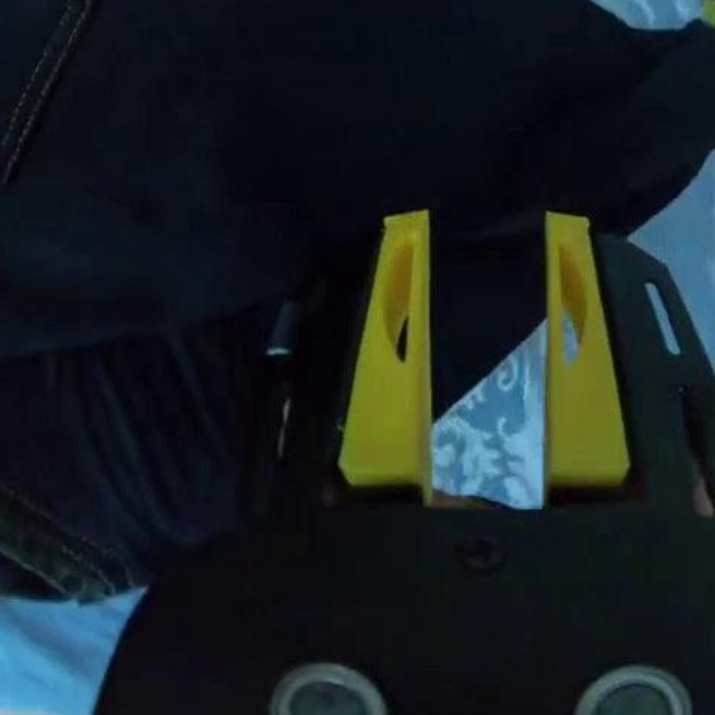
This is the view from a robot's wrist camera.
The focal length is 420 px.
the point at 684,214 distance to camera ... 43.8 cm
camera range to the point at 430,562 ... 5.6 cm
line length the point at 159,98 to the point at 430,562 ... 20.0 cm
camera depth of the point at 158,74 ... 15.7 cm
the point at 379,376 depth from viewpoint ... 8.4 cm
